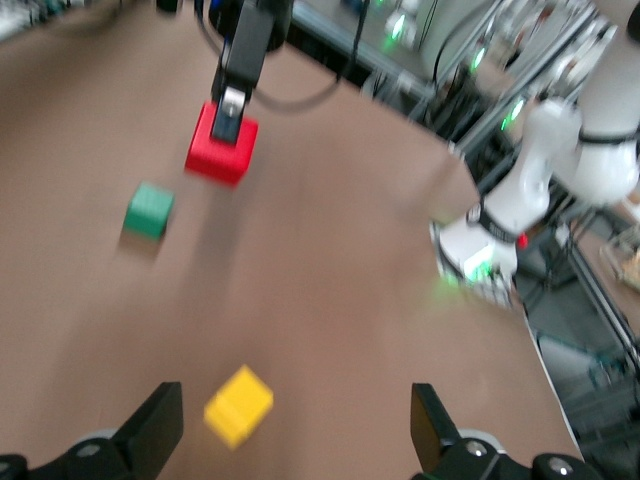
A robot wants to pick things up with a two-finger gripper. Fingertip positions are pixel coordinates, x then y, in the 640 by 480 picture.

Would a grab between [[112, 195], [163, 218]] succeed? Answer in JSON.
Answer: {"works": false, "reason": "finger_hits_object"}

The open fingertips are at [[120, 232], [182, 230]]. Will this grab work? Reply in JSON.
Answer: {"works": false, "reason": "slips"}

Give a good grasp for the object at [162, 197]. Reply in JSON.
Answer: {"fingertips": [[122, 205], [173, 225]]}

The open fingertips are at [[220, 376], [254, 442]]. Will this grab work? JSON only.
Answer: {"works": true}

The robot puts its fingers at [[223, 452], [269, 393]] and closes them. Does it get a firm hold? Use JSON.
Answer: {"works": true}

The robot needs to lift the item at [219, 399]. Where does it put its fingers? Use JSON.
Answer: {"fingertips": [[214, 386], [258, 431]]}

